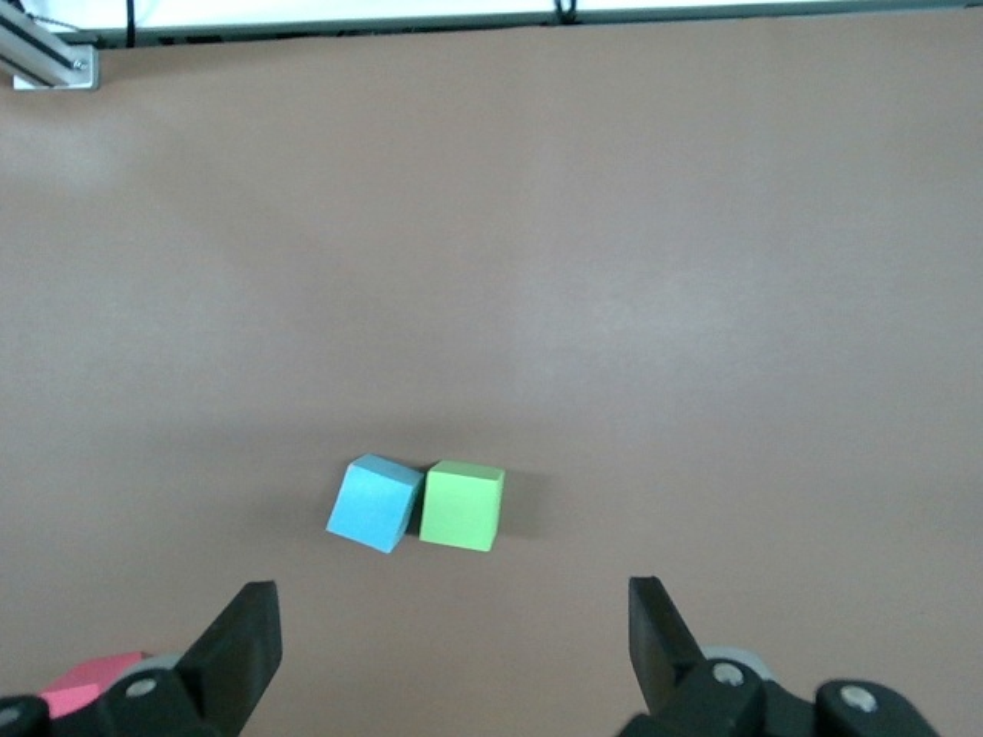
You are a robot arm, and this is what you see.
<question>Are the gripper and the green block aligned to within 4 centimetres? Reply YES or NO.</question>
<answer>NO</answer>
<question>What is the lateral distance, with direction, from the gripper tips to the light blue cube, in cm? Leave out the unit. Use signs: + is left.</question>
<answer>+8.8</answer>
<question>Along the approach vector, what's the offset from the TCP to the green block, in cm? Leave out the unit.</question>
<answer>32.5</answer>
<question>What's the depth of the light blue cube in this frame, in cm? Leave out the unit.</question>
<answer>50.2</answer>
